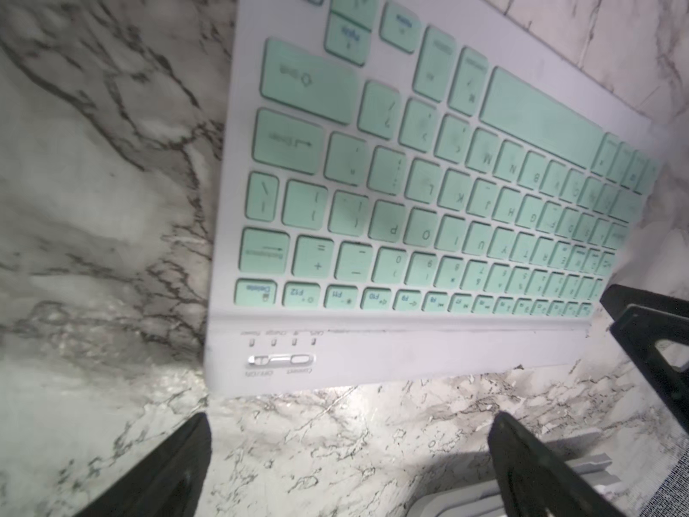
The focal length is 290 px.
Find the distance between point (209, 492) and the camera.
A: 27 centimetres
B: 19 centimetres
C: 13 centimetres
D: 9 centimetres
C
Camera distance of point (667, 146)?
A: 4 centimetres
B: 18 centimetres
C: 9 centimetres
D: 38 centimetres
B
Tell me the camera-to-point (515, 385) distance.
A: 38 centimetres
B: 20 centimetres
B
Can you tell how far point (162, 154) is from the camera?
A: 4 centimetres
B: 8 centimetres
B
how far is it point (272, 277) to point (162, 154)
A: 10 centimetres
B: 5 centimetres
B
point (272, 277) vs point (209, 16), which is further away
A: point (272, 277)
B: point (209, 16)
A
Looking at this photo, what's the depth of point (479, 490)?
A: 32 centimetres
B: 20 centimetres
B
